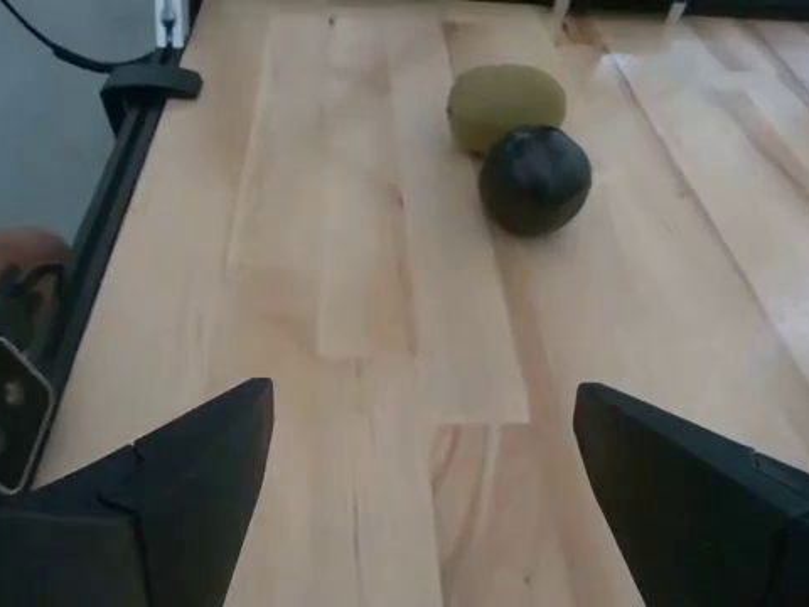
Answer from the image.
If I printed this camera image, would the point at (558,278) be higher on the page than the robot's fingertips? Yes.
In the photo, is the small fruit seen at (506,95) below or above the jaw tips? Above.
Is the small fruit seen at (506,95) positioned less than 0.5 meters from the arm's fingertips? Yes.
